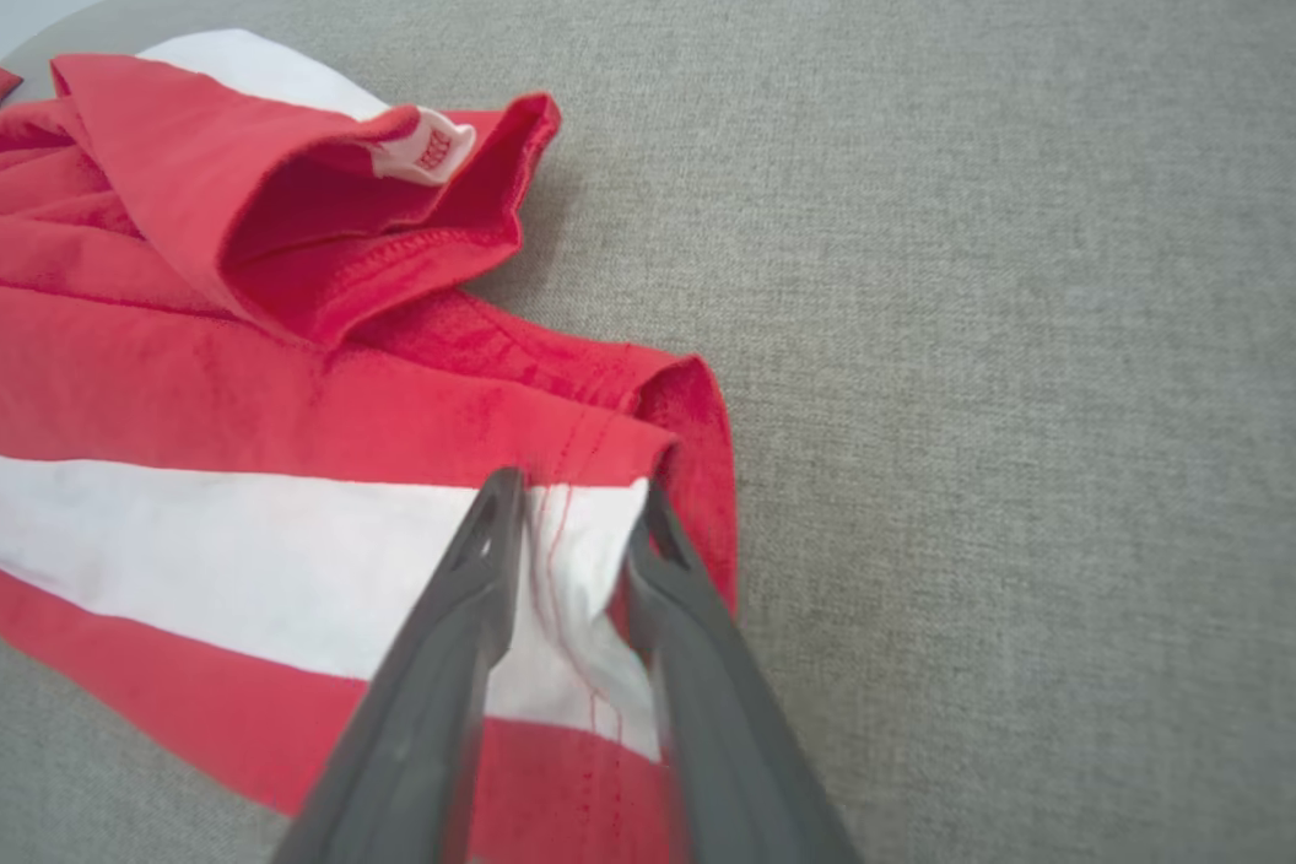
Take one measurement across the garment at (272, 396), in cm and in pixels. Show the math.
Physical span ≈ 16.4 cm
Opposite edges: (197, 765), (338, 77)
Span in pixels = √((338 - 197)² + (765 - 77)²) = 702 px
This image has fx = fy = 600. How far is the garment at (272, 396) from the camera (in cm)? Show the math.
Depth = focal length × physical span / span in pixels = 600 × 16.4 / 702 = 14.0 cm
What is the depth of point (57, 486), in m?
0.147
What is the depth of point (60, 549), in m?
0.146
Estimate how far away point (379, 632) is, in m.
0.116
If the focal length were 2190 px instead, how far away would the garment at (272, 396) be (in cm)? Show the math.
Depth = focal length × physical span / span in pixels = 2190 × 16.4 / 702 = 51.2 cm
